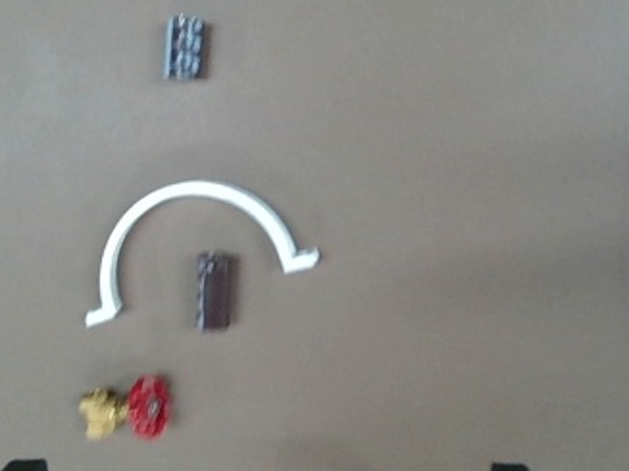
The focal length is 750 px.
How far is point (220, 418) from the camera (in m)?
0.65
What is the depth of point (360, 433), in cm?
64.8
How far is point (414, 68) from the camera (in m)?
0.61
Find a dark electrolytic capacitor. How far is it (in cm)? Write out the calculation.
Position in the image: (212, 293)
Edges: (217, 252), (217, 329)
Size in the image = 329 - 252 = 77 px
Actual size ≈ 6.3 cm
Depth = focal length × actual size / size in the image = 750 × 6.3 / 77 = 61.4 cm
